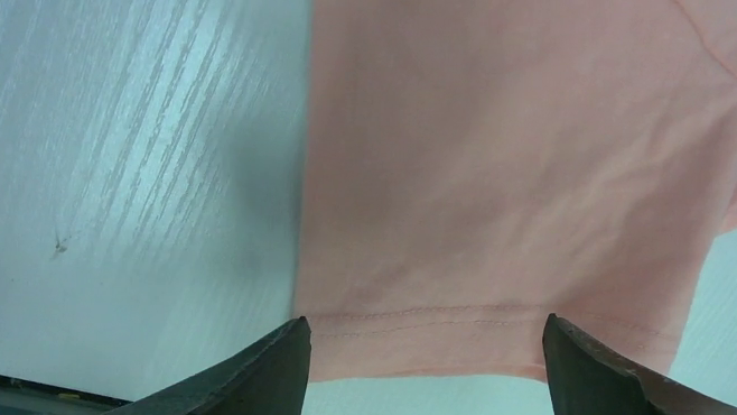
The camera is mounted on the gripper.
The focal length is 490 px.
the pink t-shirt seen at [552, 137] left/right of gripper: Right.
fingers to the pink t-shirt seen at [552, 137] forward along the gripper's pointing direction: 6.3cm.
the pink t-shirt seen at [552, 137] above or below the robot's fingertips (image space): Above.
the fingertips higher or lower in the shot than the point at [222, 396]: Higher.
